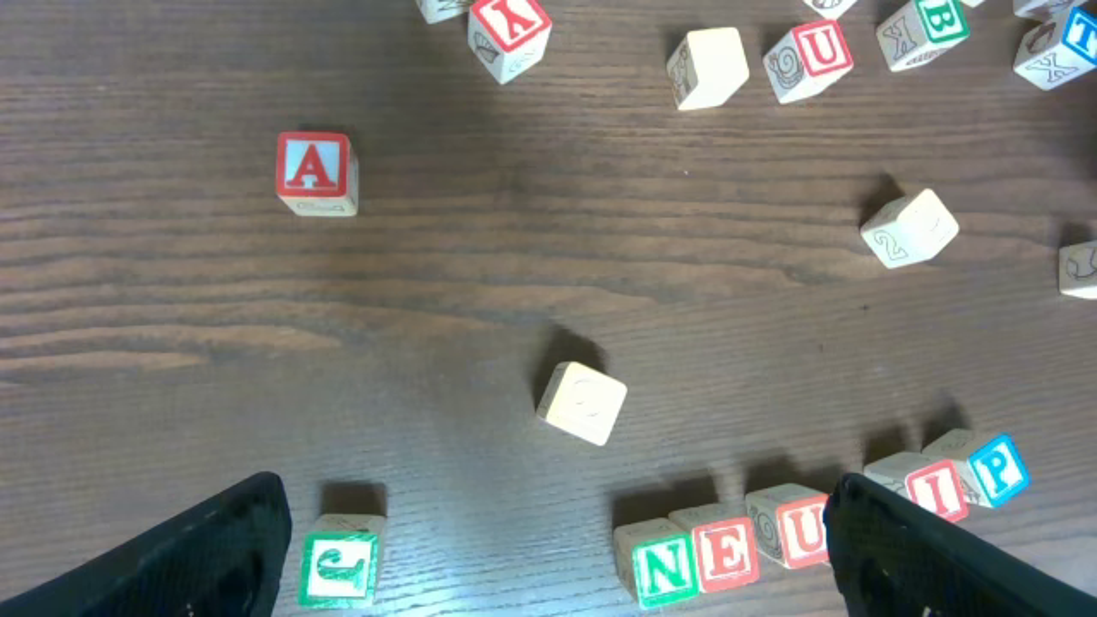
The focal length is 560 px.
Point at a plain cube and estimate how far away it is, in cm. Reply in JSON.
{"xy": [707, 67], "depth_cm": 28.8}
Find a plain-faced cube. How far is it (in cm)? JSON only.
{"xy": [912, 228], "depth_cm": 29.8}
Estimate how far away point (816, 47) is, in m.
0.300
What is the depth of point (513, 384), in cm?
28.1
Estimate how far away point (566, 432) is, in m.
0.282
